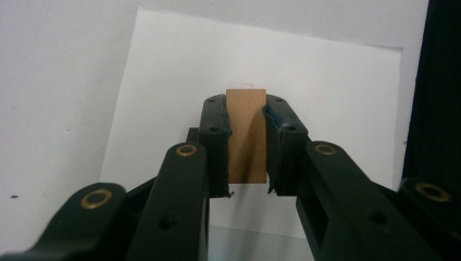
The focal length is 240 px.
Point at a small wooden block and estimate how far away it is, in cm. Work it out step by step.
Pixel: (245, 100)
Endpoints: (246, 89), (246, 183)
Span in the image = 183 − 89 = 94 px
Physical span ≈ 4.0 cm
Depth = focal length × physical span ÷ span in the image = 240 × 4.0 ÷ 94 = 10.2 cm
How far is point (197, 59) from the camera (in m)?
0.124
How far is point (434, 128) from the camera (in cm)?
12.3
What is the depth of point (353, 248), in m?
0.048
